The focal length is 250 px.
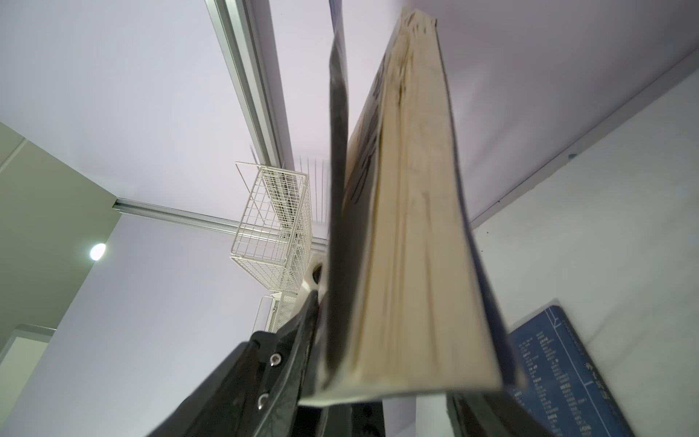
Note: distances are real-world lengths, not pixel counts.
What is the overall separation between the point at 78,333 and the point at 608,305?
1.030 metres

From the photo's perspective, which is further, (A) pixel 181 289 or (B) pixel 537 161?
(A) pixel 181 289

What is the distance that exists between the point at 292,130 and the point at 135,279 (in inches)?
26.33

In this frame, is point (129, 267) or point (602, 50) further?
point (129, 267)

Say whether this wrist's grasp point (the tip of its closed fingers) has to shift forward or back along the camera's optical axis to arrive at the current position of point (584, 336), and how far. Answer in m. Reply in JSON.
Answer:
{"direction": "forward", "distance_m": 0.142}

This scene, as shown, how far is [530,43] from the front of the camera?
0.741 ft

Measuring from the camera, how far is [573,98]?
263 mm

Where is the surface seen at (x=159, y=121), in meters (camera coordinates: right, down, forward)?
(-0.302, -0.138, 0.398)

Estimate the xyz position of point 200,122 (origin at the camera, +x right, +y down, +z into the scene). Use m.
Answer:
(-0.227, -0.131, 0.384)

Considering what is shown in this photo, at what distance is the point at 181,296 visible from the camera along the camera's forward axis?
68.2 centimetres

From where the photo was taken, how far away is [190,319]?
0.662 metres

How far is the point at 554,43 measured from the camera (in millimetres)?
222

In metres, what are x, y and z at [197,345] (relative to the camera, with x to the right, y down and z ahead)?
(-0.385, 0.327, 0.640)

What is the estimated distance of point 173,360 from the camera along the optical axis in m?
0.624

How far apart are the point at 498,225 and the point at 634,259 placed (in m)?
0.186

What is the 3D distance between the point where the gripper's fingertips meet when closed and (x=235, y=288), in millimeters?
700

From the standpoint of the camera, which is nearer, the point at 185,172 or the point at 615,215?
the point at 615,215

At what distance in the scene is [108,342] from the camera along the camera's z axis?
0.627 meters

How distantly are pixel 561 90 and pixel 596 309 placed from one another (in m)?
0.207

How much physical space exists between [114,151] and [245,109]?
15.80 inches

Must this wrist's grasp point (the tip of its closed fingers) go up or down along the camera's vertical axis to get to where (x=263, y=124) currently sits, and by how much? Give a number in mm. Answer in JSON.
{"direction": "up", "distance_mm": 159}

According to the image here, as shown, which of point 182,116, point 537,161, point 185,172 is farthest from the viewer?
point 185,172

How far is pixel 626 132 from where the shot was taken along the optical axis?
0.228m

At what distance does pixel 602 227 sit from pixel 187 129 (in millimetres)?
552

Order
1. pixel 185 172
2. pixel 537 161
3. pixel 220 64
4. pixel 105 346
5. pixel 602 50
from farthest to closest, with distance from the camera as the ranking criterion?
1. pixel 105 346
2. pixel 185 172
3. pixel 537 161
4. pixel 220 64
5. pixel 602 50

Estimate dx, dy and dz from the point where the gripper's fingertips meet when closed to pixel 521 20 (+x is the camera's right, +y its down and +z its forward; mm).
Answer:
(153, -206, 118)

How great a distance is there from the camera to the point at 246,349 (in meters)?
0.088
